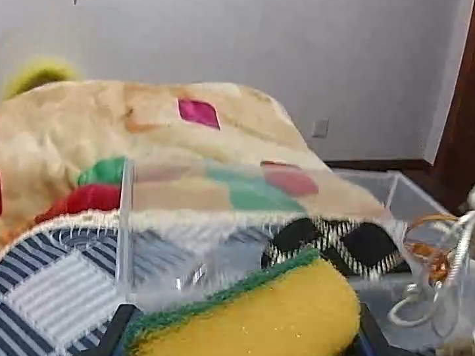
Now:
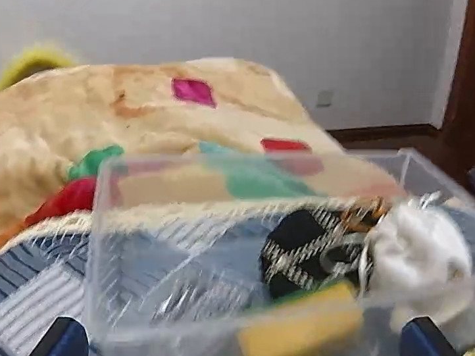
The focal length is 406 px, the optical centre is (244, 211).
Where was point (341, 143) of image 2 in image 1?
[335, 169]
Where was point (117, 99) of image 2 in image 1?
[126, 113]
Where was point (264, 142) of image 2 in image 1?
[263, 164]
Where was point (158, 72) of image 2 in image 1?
[165, 92]
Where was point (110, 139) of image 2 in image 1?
[119, 150]
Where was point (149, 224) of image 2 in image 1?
[158, 225]
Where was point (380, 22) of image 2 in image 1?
[380, 56]
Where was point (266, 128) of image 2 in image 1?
[265, 151]
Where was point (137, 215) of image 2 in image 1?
[148, 217]
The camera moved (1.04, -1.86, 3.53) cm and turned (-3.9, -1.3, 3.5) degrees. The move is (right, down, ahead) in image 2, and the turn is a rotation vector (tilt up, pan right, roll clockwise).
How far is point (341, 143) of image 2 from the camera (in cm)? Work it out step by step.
In image 1: (335, 169)
Lens distortion: small
With the camera's turn undone = (335, 169) rotated by (3.9, 1.3, -3.5) degrees = (342, 135)
Shift in y = 135 - 143 = -8 px, too small to triangulate
Estimated depth ≈ 205.0 cm
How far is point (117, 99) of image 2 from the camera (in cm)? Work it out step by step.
In image 1: (126, 113)
Lens distortion: too large to triangulate
Estimated depth ≈ 69.3 cm
